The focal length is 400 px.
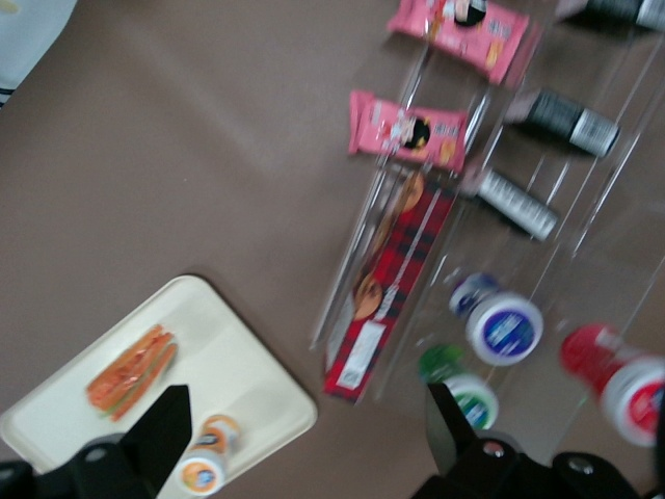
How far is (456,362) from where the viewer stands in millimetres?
379

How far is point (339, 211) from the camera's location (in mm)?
473

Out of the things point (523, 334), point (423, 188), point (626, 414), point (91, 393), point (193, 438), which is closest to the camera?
point (626, 414)

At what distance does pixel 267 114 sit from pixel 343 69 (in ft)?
0.320

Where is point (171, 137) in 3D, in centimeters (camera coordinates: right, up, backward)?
(-19.0, 12.9, -45.8)

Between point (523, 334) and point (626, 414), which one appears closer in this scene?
point (626, 414)

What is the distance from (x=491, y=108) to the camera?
43.8 centimetres

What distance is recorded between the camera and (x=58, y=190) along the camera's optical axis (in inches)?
18.73

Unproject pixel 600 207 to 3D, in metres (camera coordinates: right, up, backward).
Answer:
(0.308, 0.050, -0.464)

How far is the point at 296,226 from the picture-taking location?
47.9cm

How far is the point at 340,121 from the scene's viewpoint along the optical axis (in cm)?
44.8

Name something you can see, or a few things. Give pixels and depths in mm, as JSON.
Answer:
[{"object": "tray", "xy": [223, 343], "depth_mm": 517}]

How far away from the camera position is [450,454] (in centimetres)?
10.7

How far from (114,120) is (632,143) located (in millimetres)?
588

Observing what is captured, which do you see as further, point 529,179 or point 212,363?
point 212,363

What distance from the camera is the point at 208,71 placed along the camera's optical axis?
44.0cm

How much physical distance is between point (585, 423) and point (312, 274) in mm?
422

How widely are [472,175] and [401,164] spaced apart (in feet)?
0.370
